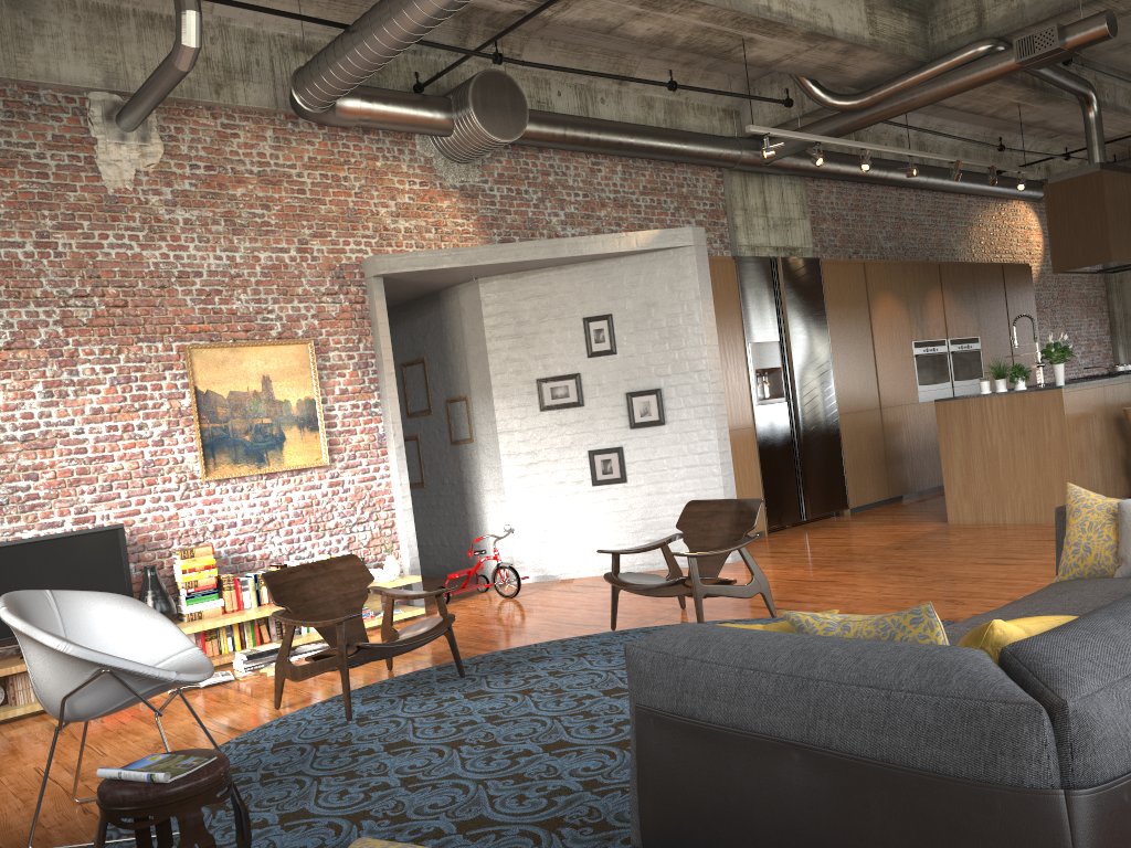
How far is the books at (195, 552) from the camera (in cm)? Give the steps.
Opposite edges: (171, 554), (214, 549)
Physical span ≈ 32.6 cm
Span in pixels = √((214 − 171)² + (554 − 549)²) = 43 px
Focal length ≈ 980 px
Distance = focal length × physical span ÷ span in pixels = 980 × 32.6 ÷ 43 = 743.0 cm
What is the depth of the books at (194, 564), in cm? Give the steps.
Opposite edges: (173, 568), (215, 561)
Physical span ≈ 31.7 cm
Span in pixels = √((215 − 173)² + (568 − 561)²) = 43 px
Distance = focal length × physical span ÷ span in pixels = 980 × 31.7 ÷ 43 = 722.5 cm
